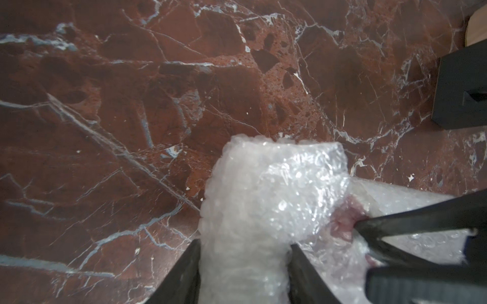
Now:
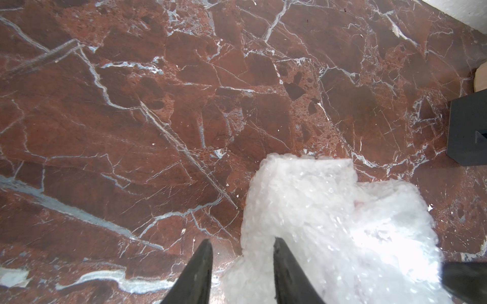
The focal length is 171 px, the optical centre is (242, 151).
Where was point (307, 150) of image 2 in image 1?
[282, 134]
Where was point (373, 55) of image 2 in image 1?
[360, 5]
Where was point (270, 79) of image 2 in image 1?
[232, 47]
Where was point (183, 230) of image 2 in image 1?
[137, 250]
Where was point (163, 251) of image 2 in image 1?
[114, 278]
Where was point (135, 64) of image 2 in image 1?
[28, 38]
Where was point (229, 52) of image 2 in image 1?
[173, 11]
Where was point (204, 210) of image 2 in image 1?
[161, 223]
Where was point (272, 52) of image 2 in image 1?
[234, 7]
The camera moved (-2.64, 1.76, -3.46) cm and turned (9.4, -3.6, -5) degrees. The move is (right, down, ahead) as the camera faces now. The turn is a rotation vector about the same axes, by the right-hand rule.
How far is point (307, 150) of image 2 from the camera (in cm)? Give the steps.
Match in image 1: (282, 134)
Lens distortion: small
With the camera's turn undone = (282, 134) rotated by (-9.4, 3.6, 5) degrees = (294, 166)
Shift in y = 166 - 150 = 16 px
Pixels from centre = 166 - 151 = 15 px
Depth = (focal length * move down - pixels from centre * move ahead) / shift = (171 * 1.76 - 15 * (-3.46)) / 16 = (300.96 - (-51.9)) / 16 = 352.86 / 16 = 22.1 cm
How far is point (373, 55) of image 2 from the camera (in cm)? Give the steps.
Match in image 1: (360, 5)
Lens distortion: small, but non-square pixels can throw off triangulation
Depth ≈ 28.3 cm
